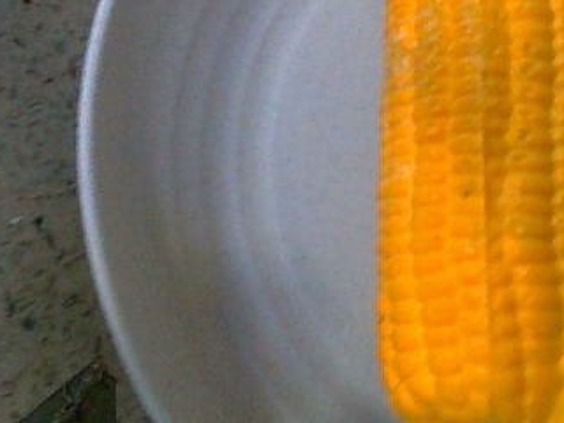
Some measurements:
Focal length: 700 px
**Question:** So if I just push forward from here, do I pass within 11 mm of the corn located at (506, 254)? True or false?
**Answer:** False

**Question:** what is distance of the corn located at (506, 254) to the camera
Answer in mm. Reply in plain English.
**Answer:** The camera's distance to the corn located at (506, 254) comes out to 127 mm.

